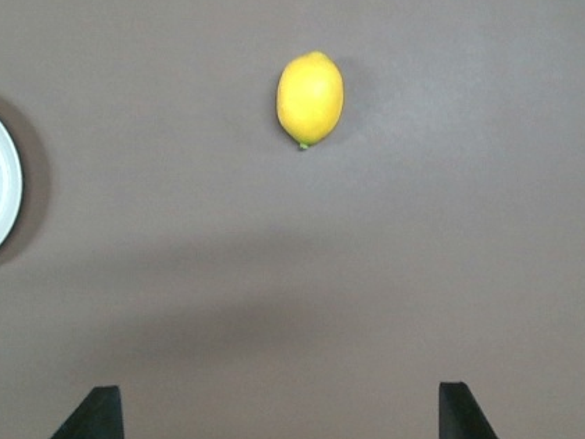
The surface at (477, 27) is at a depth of 53 cm.
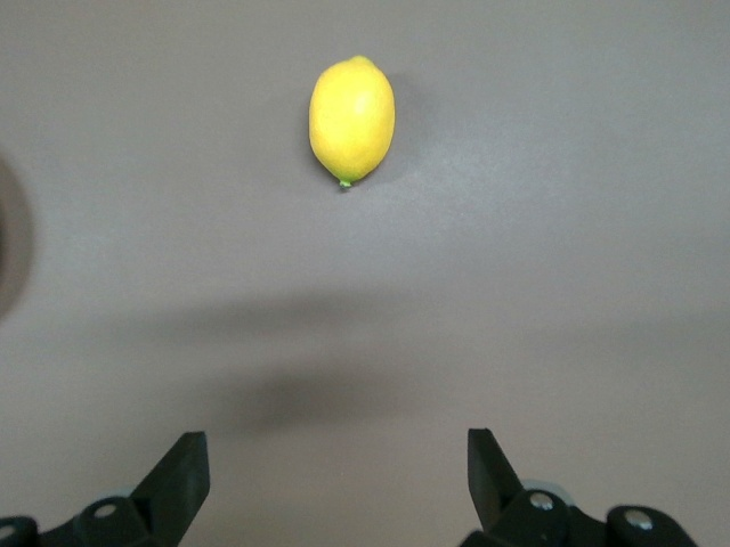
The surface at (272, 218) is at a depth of 36 cm.
